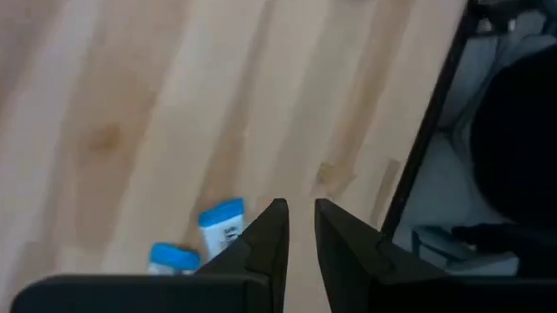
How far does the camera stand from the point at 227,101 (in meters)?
0.206

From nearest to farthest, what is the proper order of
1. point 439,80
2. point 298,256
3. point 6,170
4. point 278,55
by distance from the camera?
point 6,170
point 278,55
point 298,256
point 439,80

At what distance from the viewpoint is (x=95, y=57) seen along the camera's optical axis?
0.546ft

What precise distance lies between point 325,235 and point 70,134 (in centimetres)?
15.7

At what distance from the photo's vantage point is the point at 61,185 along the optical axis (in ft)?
0.562

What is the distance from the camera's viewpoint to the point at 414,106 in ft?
0.946

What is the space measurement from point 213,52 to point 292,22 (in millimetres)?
62

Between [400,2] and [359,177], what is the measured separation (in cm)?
15.2

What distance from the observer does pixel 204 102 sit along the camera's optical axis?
0.654 ft

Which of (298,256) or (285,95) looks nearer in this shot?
(285,95)

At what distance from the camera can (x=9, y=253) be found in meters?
0.166

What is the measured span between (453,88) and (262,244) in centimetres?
31.1

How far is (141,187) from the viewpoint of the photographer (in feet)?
0.630

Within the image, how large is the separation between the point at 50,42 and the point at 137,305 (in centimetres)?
17.6

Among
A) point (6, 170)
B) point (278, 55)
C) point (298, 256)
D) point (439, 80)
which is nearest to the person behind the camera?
point (6, 170)

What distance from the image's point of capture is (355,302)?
0.220 feet

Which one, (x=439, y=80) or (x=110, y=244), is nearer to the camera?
(x=110, y=244)

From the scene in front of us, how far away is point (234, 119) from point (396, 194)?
18.4cm

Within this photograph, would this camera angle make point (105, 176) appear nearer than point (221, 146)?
Yes

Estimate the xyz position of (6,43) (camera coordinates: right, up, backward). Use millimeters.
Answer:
(-135, 56, -148)

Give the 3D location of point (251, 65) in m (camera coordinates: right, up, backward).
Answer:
(-0.018, 0.062, -0.209)

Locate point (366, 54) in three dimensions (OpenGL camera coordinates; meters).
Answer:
(0.072, 0.083, -0.251)

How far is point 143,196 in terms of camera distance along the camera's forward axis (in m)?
0.193
